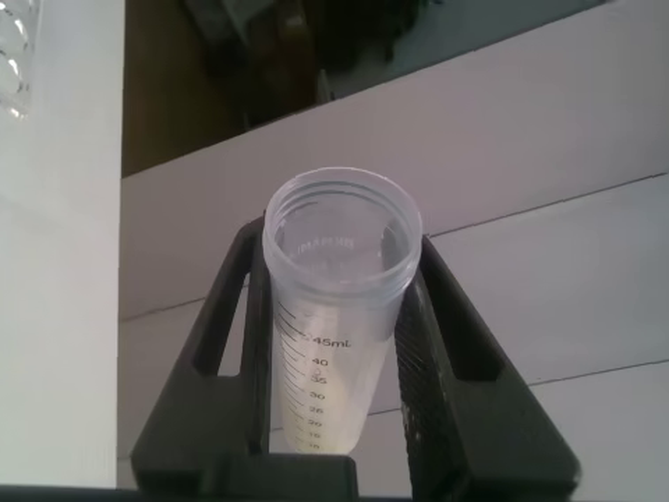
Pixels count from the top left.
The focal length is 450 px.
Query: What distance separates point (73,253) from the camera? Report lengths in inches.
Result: 14.2in.
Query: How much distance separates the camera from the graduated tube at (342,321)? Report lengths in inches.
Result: 4.1in.
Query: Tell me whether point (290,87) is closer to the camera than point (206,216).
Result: No.
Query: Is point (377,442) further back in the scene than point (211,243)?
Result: No.
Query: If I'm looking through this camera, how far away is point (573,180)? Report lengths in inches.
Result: 44.1in.
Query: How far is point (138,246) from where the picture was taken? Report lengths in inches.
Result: 49.5in.
